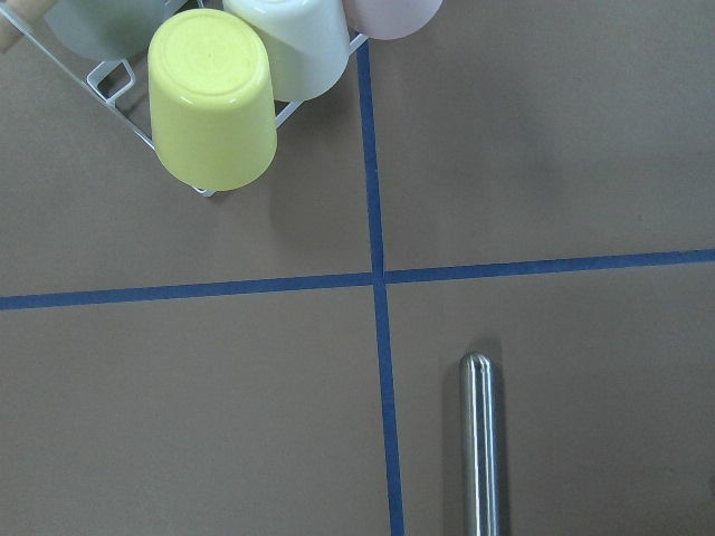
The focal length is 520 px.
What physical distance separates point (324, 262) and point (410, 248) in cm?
6.7

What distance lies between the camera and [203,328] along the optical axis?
1.292 feet

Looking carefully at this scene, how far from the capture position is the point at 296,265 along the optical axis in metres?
0.398

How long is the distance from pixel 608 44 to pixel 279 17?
11.32 inches

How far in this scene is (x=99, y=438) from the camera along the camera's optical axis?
1.269ft

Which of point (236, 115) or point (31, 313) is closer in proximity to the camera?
point (236, 115)

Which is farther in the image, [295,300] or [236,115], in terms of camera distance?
[295,300]

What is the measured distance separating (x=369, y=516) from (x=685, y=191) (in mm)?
346

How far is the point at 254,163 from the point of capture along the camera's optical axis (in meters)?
0.303

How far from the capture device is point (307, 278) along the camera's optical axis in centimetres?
39.7

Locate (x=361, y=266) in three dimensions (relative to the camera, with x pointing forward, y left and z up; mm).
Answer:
(398, -3, 4)

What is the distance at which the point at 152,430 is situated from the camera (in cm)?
38.7

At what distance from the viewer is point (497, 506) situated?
0.372m

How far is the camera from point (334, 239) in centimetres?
40.0

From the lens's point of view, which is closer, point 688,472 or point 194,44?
point 194,44

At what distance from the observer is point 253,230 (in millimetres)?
400

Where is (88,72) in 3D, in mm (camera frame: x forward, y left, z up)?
(409, 212, 157)

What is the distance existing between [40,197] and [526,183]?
0.378 m

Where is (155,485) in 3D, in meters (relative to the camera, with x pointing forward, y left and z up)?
(0.384, 0.149, -0.158)

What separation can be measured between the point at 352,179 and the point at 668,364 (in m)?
0.278

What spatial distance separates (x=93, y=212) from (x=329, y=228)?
7.20 inches
